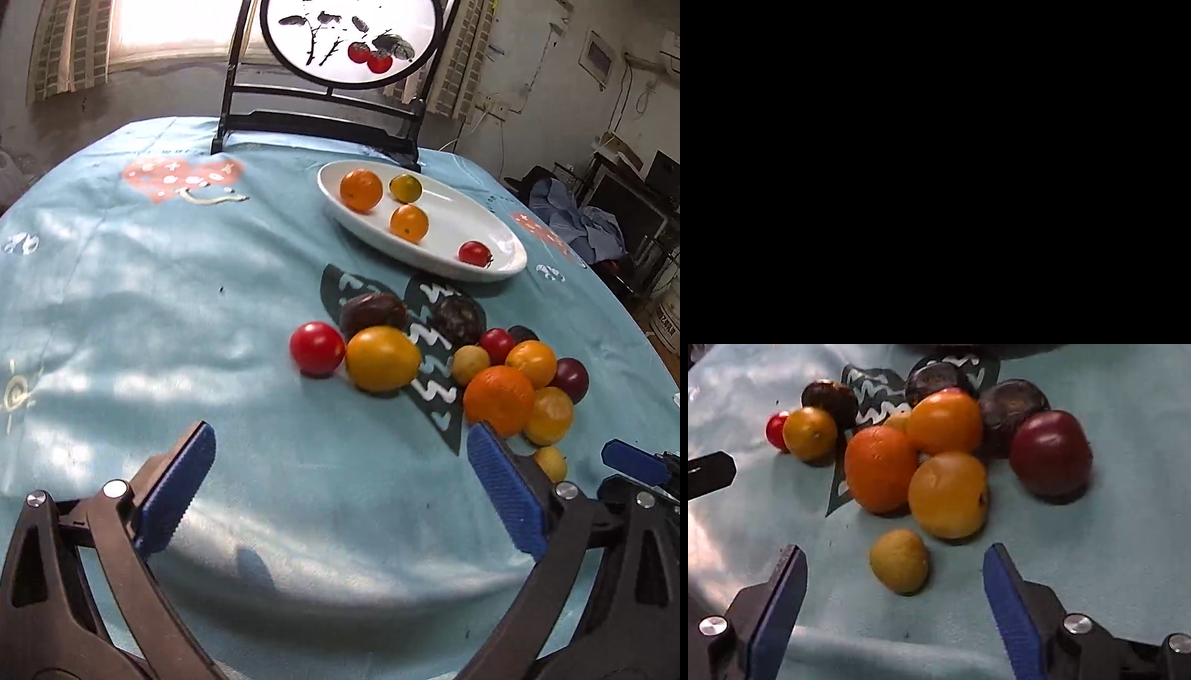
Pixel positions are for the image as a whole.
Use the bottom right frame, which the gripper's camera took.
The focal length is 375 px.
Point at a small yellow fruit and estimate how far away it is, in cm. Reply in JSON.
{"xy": [898, 562], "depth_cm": 15.1}
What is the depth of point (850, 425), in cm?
26.7
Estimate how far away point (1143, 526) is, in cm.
13.4
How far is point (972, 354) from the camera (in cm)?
27.4
